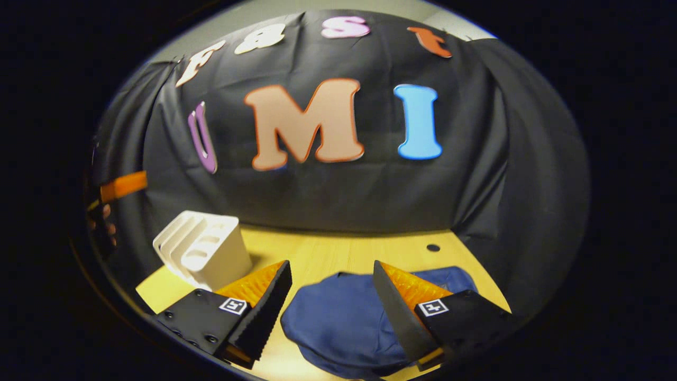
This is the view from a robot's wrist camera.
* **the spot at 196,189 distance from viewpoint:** 40 centimeters
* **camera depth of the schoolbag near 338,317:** 21 centimeters
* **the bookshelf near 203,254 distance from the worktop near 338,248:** 33 centimeters
